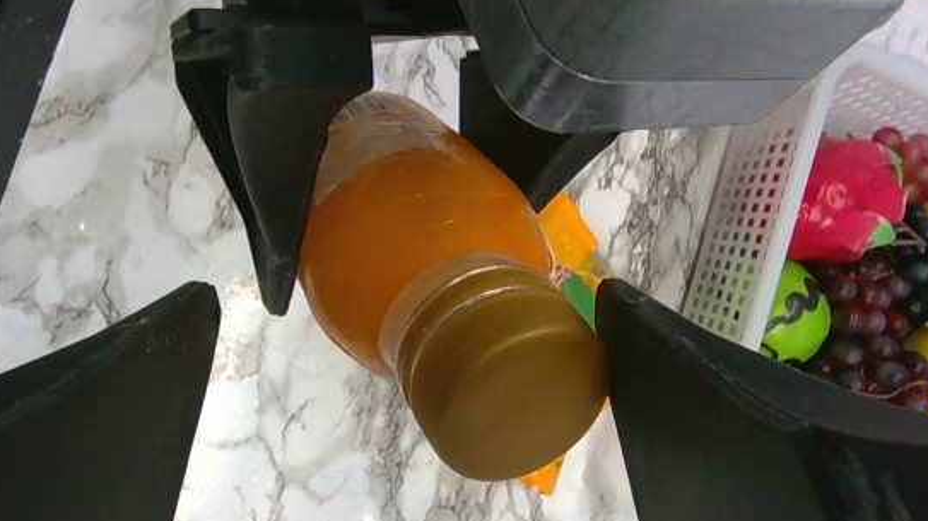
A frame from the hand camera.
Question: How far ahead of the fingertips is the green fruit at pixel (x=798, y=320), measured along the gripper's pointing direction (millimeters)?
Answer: Roughly 144 mm.

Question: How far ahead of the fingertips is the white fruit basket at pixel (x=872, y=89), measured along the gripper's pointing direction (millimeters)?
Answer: Roughly 268 mm.

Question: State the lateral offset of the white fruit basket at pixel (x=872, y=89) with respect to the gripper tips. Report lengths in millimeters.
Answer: 307 mm right.

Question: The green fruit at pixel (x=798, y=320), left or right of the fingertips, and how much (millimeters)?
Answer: 251 mm right.

